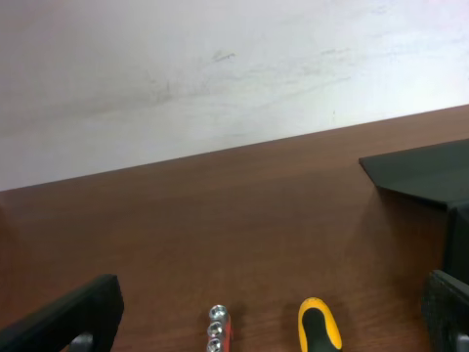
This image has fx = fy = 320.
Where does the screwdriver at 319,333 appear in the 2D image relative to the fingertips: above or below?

Below

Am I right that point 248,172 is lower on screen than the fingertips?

No

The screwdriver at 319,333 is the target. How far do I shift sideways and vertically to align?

Right 1 in, then down 5 in

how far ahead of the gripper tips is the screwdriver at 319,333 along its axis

3 in

